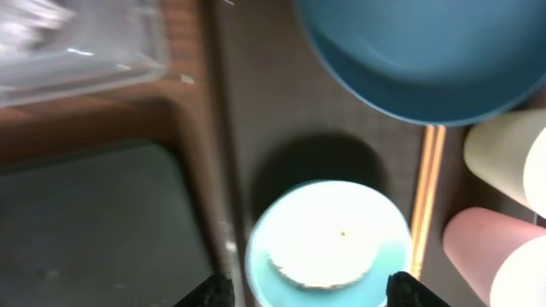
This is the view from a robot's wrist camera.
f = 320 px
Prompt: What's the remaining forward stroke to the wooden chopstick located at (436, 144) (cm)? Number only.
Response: 18.0

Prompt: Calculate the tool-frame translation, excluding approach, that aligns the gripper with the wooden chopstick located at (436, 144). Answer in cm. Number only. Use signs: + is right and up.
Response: (10.7, -2.2)

